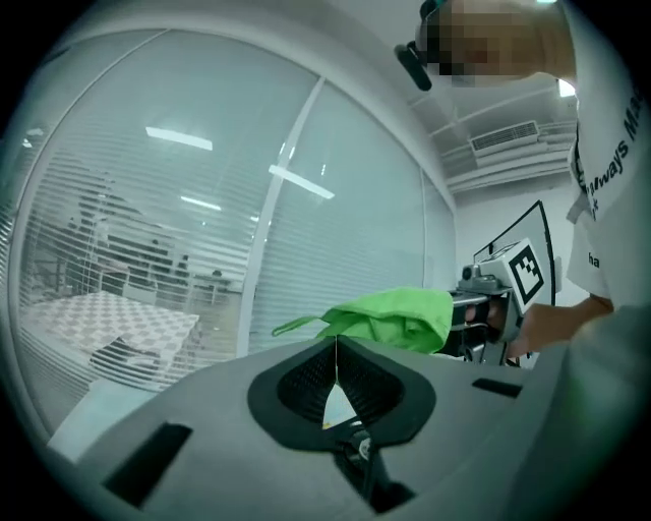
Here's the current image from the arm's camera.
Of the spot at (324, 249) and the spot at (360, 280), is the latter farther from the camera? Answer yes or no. Yes.
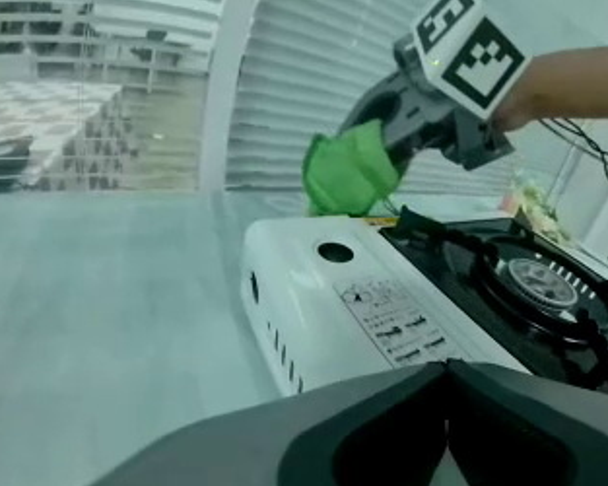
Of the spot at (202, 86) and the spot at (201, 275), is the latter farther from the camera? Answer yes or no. No.
